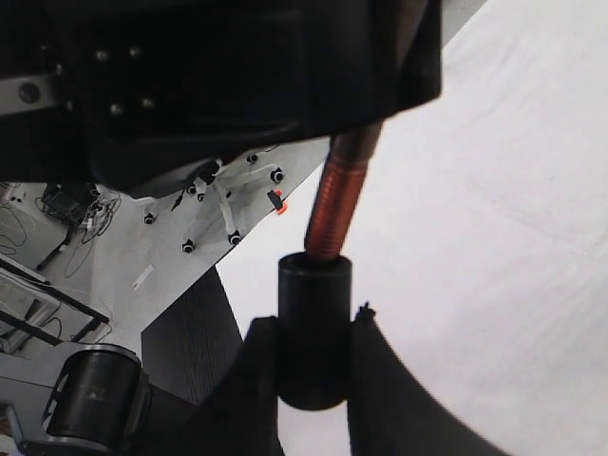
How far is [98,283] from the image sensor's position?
296.9cm

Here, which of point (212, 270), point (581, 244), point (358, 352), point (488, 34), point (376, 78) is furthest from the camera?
point (212, 270)

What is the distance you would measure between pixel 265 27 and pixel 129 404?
1.446 feet

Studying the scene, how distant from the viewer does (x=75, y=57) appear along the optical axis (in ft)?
0.274

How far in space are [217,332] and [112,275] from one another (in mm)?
2573

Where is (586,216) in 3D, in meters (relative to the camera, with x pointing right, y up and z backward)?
(0.233, -0.007, -0.396)

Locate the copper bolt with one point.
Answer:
(344, 190)

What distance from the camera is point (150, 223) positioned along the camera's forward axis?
3039 millimetres

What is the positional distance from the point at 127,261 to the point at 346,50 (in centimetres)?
307.1

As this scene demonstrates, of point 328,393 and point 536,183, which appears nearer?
point 328,393

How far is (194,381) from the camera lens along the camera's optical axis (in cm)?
58.4

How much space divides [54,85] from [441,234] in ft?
1.420

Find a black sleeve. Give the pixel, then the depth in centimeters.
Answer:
[313, 314], 10.5 centimeters

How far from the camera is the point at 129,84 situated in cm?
8.5

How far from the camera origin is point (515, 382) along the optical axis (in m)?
0.351

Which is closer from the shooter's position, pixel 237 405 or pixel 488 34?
pixel 237 405

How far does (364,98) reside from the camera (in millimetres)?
70

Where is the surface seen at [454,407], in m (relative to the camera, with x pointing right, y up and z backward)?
(0.114, -0.155, -0.368)

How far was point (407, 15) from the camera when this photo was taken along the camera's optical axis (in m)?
0.073
